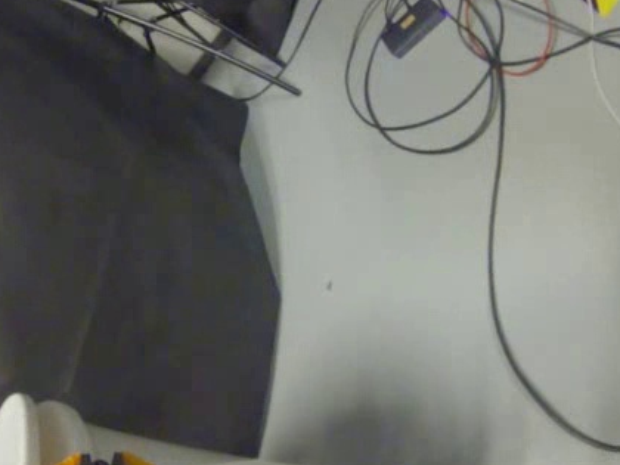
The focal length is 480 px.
| depth diff the spot at <254, 315> - the spot at <8, 198> | 13.4 cm |
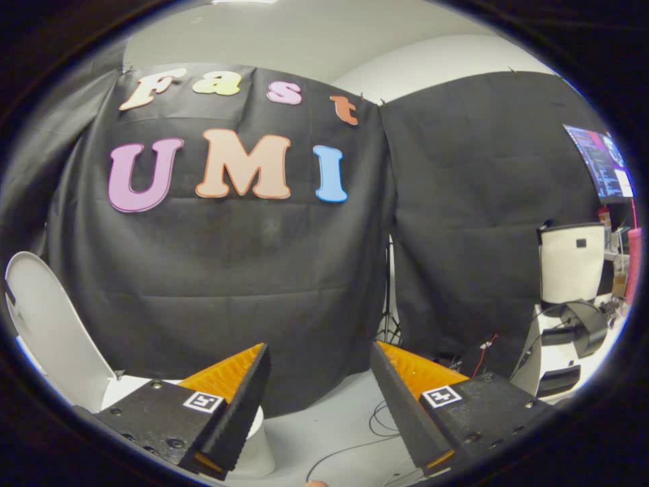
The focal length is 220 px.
| depth diff the spot at <378, 95> - the spot at <381, 327> | 17.8 cm |
